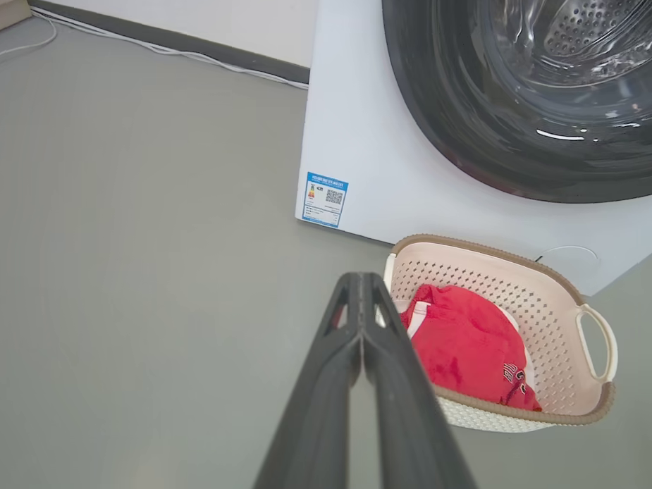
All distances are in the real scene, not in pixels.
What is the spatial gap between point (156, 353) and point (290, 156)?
53.9 cm

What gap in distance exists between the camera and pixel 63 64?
3.234ft

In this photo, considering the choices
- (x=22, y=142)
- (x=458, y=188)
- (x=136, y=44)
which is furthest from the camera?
(x=136, y=44)

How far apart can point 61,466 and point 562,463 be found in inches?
25.75

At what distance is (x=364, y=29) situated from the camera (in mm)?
410

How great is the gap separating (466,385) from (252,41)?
1.149m

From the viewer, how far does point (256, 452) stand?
1.400 ft

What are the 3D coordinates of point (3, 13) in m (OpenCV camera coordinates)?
(-0.934, -0.671, 1.062)

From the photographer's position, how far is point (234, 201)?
0.726 metres

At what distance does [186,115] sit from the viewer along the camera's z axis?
0.911 m

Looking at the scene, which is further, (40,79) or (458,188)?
(40,79)

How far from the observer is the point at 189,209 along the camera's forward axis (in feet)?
2.284

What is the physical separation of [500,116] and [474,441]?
1.469 ft

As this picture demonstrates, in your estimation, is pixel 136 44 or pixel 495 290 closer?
pixel 495 290

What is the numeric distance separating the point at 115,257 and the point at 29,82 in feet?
2.126

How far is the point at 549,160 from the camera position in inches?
16.82

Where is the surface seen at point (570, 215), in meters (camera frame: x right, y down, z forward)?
(0.394, -0.047, 0.515)

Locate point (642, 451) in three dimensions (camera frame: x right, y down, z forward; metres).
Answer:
(0.508, 0.335, 0.471)

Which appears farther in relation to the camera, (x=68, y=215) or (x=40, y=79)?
(x=40, y=79)

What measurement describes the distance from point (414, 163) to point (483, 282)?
0.740 ft

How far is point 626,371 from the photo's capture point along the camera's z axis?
22.21 inches

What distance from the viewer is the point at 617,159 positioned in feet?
1.311

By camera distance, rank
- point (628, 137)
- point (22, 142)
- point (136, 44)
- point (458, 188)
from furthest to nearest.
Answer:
1. point (136, 44)
2. point (22, 142)
3. point (458, 188)
4. point (628, 137)
